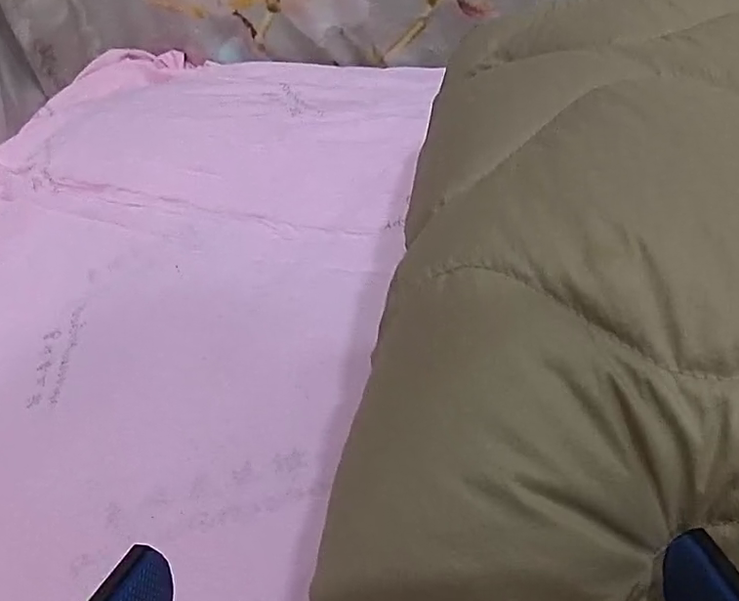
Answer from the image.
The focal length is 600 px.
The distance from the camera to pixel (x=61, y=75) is 60 cm.
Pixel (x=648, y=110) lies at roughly 13 cm from the camera.
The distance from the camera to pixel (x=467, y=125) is 17 cm.
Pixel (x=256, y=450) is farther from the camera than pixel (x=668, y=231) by 11 cm.
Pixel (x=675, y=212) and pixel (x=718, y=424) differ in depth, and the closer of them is pixel (x=718, y=424).
